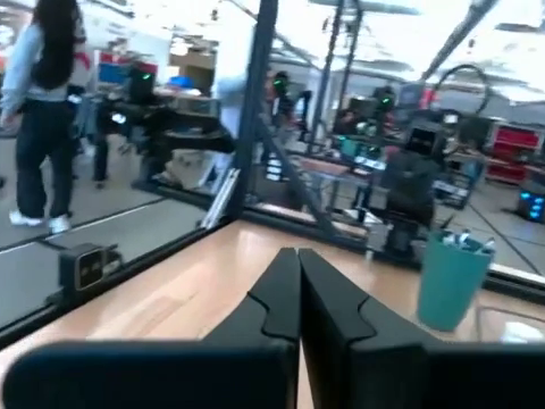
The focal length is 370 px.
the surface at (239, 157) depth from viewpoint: 80.5 centimetres.
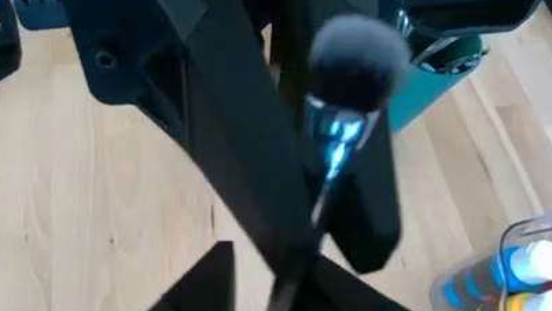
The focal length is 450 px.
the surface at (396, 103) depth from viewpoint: 40.0 centimetres.
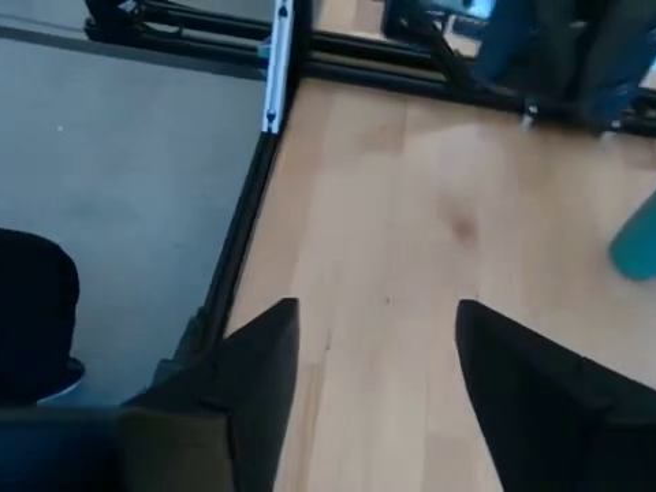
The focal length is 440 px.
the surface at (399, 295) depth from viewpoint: 44.3 centimetres.
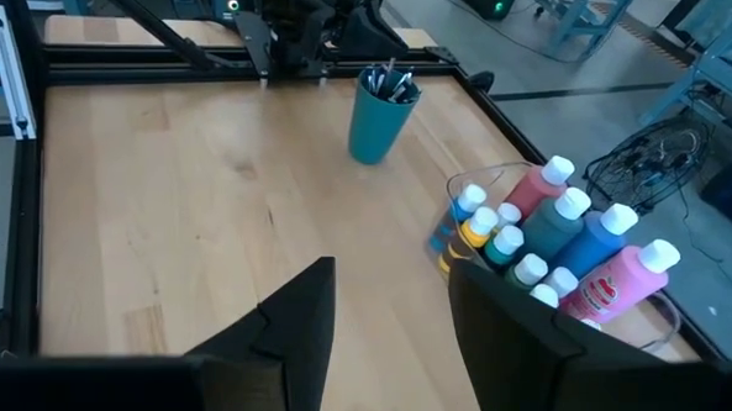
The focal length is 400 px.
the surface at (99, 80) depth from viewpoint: 56.6 centimetres.
